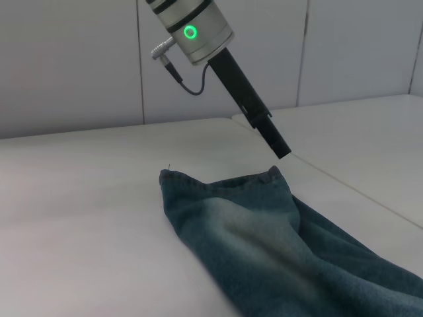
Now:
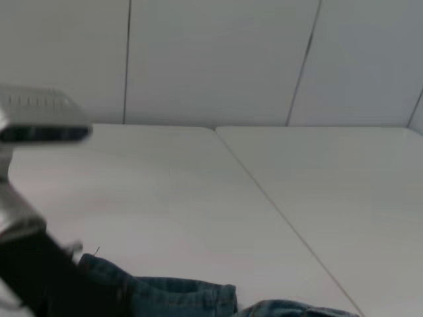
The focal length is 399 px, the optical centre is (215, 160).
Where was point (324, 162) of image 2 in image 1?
[343, 127]
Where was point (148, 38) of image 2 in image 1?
[157, 36]
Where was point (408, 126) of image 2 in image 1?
[409, 92]
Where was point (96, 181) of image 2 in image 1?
[136, 167]
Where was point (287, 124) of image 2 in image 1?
[296, 105]
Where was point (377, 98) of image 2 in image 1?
[375, 68]
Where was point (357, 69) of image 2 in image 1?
[353, 42]
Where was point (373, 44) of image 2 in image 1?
[363, 16]
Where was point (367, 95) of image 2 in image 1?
[366, 67]
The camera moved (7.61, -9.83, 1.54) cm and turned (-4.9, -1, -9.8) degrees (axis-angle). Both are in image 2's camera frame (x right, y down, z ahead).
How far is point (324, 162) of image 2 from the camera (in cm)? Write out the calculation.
Same point in image 1: (343, 127)
Lens distortion: small
Corrected for the turn = (343, 127) rotated by (4.9, 1, 9.8) degrees = (359, 116)
Shift in y = 116 - 162 = -46 px
Pixels from centre = 116 - 160 = -44 px
Depth = (focal length × move down - pixels from centre × move ahead) / shift = (399 × (-9.83) - (-44) × 1.54) / (-46) = (-3922.17 - (-67.76)) / (-46) = -3854.41 / (-46) = 83.8 cm
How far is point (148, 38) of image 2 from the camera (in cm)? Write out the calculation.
Same point in image 1: (157, 36)
Lens distortion: small
Corrected for the turn = (157, 36) rotated by (4.9, 1, 9.8) degrees = (188, -10)
Shift in y = -10 - 38 = -48 px
Pixels from centre = -10 - 160 = -170 px
Depth = (focal length × move down - pixels from centre × move ahead) / shift = (399 × (-9.83) - (-170) × 1.54) / (-48) = (-3922.17 - (-261.8)) / (-48) = -3660.37 / (-48) = 76.3 cm
